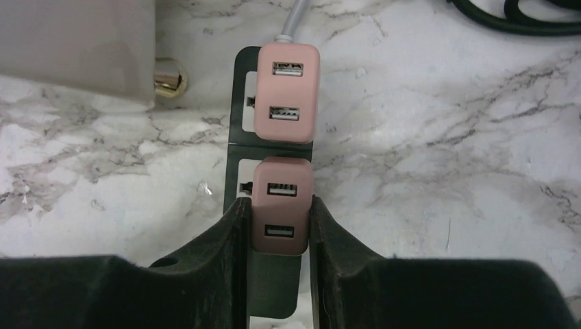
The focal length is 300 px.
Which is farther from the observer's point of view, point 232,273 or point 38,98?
point 38,98

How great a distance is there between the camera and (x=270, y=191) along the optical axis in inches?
4.94

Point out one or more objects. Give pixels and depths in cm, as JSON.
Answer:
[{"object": "black power strip", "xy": [235, 102], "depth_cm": 16.8}]

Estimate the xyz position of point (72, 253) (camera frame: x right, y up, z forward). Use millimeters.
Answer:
(-170, -68, 227)

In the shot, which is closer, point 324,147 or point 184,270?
point 184,270

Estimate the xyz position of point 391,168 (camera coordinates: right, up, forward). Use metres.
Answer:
(0.065, -0.001, 0.194)

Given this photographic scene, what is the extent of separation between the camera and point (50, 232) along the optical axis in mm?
227

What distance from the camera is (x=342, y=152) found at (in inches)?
7.76

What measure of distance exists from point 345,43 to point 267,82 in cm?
9.5

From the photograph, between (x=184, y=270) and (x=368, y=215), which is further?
(x=368, y=215)

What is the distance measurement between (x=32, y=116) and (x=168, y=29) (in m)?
0.13

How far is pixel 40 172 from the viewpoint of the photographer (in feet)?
0.74

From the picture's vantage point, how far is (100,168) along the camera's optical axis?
21.8 cm

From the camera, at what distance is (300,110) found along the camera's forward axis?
0.12m

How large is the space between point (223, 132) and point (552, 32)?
8.15 inches

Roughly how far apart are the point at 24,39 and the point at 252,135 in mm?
109

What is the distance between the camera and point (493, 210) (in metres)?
0.19

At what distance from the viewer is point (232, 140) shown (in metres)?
0.17
